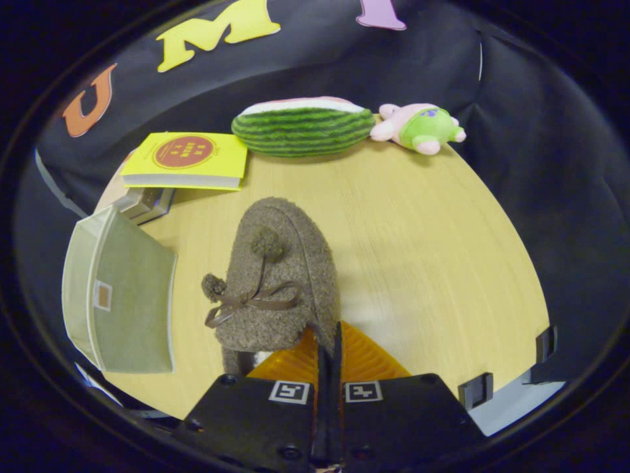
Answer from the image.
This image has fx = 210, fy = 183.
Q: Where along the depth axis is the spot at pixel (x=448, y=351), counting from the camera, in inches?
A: Its depth is about 8.1 inches.
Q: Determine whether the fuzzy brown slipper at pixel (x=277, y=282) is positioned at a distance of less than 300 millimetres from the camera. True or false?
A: true
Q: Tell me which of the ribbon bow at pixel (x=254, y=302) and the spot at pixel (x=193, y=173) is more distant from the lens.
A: The spot at pixel (x=193, y=173) is the farther one.
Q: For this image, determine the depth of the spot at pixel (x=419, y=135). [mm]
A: About 323 millimetres from the camera.
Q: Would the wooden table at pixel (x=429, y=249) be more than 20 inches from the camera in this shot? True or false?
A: false
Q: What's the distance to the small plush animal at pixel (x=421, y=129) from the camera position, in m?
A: The small plush animal at pixel (x=421, y=129) sits about 0.311 metres away.
